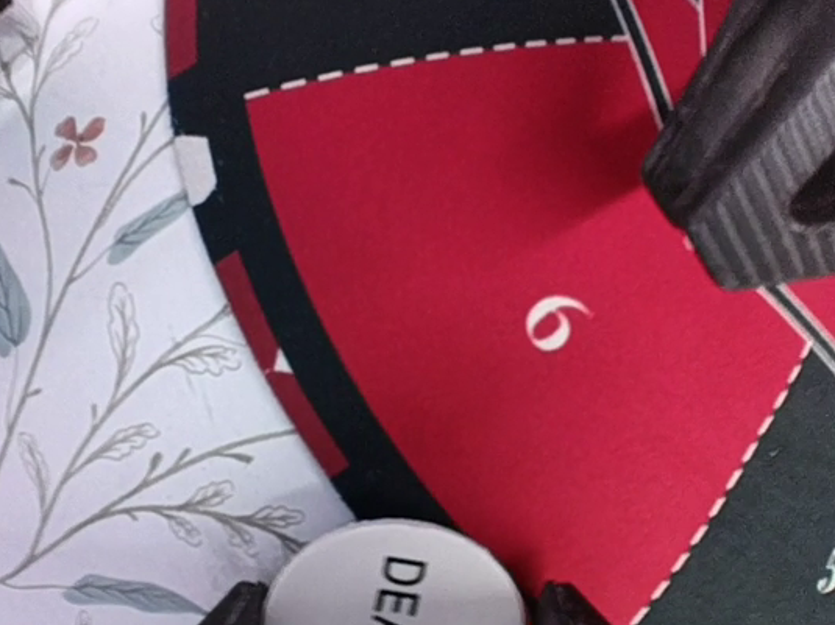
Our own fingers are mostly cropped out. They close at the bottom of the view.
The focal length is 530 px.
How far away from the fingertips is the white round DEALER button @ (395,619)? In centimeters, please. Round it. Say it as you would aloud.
One centimetre.
